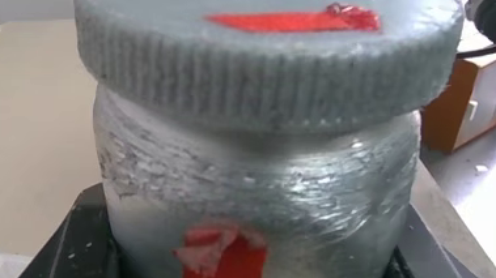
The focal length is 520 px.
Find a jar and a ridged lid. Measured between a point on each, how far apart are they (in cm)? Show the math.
Jar: at (259, 152), depth ≈ 5.5 cm
Ridged lid: at (148, 43), depth ≈ 5.3 cm
Gap across the image ≈ 1.6 cm
Depth gap = 5.5 − 5.3 = 0.2 cm
Total distance = √(gap across the image² + depth gap²) = √(1.6² + 0.2²) = 1.6 cm
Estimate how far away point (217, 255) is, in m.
0.061
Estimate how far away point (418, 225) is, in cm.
7.5
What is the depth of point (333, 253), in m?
0.061
